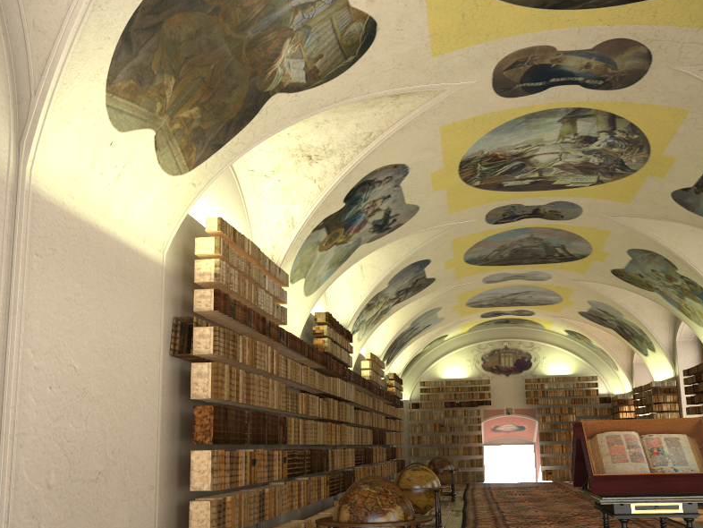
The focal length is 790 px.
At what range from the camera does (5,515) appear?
640 cm

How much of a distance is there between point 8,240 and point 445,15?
627cm

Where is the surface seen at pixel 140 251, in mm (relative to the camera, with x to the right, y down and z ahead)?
(-2449, -137, 9348)

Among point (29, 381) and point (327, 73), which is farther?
point (327, 73)

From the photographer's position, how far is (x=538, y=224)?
69.1 feet

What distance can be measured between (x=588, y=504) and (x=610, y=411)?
15558mm

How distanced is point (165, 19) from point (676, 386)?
2531 cm

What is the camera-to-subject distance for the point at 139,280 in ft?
30.4

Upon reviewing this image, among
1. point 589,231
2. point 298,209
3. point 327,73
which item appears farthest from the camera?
point 589,231

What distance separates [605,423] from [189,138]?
224 inches

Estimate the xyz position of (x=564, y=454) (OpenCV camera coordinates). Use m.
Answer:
(10.17, 9.06, 37.15)

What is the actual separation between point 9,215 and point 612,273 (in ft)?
68.9

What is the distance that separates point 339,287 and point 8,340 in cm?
1529

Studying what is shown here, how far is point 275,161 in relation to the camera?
44.6 ft

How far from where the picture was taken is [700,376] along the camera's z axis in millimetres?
22099

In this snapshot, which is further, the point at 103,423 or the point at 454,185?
the point at 454,185

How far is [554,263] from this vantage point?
25.3 meters

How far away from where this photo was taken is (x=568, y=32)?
1135 cm

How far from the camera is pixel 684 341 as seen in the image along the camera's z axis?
91.8ft

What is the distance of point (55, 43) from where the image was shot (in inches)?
273

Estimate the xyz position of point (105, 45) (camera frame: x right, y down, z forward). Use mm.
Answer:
(-2223, -1973, 7335)

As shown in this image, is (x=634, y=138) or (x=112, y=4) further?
(x=634, y=138)

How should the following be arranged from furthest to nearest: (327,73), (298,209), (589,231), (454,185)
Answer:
(589,231), (454,185), (298,209), (327,73)
